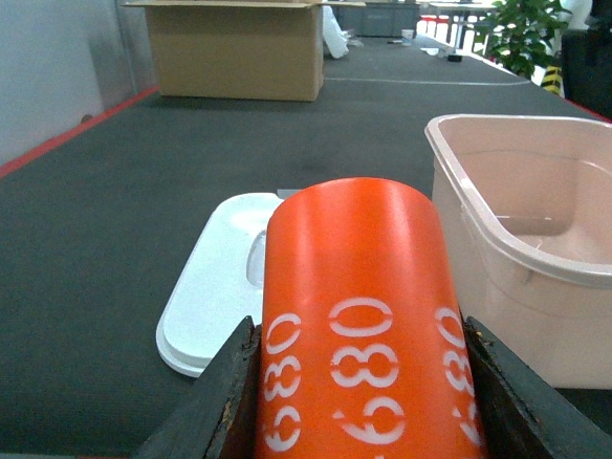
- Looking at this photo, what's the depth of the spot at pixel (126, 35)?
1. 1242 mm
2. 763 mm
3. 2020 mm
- 1
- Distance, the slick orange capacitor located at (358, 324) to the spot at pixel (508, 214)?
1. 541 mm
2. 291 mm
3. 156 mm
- 1
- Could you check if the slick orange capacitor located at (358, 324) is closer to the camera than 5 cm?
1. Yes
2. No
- 2
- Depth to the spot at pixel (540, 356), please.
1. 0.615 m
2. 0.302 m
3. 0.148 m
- 2
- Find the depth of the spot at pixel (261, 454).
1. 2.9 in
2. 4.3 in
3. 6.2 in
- 1
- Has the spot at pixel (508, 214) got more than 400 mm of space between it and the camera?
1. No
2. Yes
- 2
